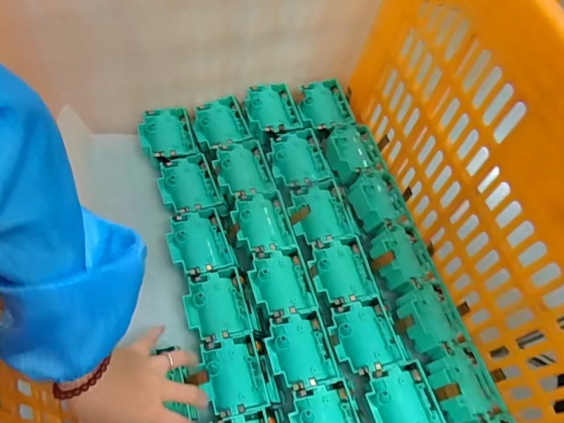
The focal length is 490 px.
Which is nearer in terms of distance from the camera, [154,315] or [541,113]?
[541,113]

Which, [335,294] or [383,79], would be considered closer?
[335,294]

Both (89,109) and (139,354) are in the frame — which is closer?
(139,354)

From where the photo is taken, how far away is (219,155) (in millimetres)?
587

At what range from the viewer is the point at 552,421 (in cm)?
44.0

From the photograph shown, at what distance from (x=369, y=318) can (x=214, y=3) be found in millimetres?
359

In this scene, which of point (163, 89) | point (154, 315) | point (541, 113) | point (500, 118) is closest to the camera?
point (541, 113)

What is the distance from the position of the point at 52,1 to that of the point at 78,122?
0.479 feet

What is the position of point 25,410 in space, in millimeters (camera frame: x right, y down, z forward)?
(-205, 158, 364)

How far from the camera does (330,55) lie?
0.625m

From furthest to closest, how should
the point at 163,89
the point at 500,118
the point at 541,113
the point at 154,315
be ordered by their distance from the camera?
the point at 163,89 → the point at 154,315 → the point at 500,118 → the point at 541,113

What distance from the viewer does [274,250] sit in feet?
1.734

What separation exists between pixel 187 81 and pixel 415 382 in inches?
16.46

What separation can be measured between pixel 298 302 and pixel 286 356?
5.8 centimetres

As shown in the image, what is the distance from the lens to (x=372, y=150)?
0.642 meters

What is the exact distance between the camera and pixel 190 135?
24.52 inches

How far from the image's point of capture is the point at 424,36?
0.519m

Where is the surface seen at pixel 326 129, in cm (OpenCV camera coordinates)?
(5.4, -10.1, 62.4)

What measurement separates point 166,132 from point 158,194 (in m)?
0.089

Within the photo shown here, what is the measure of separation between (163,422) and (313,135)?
0.376 m

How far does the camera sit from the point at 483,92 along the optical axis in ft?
1.456

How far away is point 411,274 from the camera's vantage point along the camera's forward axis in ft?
1.768

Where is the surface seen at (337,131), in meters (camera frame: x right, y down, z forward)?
(0.066, -0.099, 0.621)
